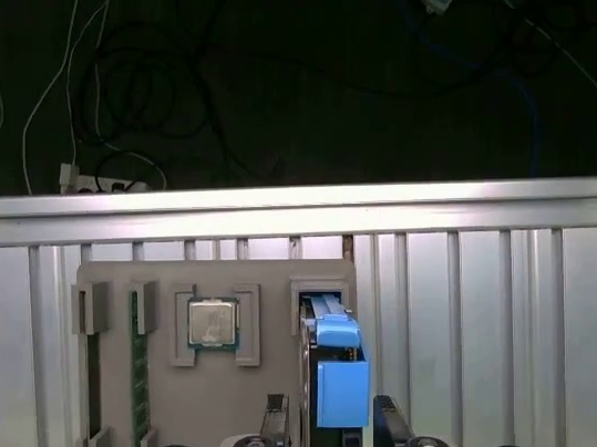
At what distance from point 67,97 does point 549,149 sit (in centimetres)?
131.7

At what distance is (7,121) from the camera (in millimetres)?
1211

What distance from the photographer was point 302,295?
300 mm

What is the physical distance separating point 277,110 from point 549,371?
0.989 m

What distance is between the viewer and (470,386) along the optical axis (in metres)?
0.326

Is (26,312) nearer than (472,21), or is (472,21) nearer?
(26,312)

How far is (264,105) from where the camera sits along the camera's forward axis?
1.188 metres

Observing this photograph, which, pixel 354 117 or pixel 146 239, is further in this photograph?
pixel 354 117

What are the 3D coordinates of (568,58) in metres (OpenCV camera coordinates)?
(0.727, -0.445, 1.174)

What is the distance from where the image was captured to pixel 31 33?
1219 millimetres

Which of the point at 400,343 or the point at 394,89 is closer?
the point at 400,343

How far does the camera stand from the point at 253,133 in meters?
1.187

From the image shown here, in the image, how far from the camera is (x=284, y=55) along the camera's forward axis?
1.189m

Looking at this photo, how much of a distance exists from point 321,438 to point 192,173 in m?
1.080

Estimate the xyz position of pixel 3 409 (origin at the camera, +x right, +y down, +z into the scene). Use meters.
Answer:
(-0.227, 0.144, 0.331)

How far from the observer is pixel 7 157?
120.7cm

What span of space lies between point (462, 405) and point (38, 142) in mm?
1264

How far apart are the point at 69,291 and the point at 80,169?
97.7 centimetres

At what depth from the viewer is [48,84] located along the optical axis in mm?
1211

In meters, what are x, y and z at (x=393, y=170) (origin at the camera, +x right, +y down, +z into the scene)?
(0.255, -0.140, 1.178)

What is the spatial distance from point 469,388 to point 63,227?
1.096 feet
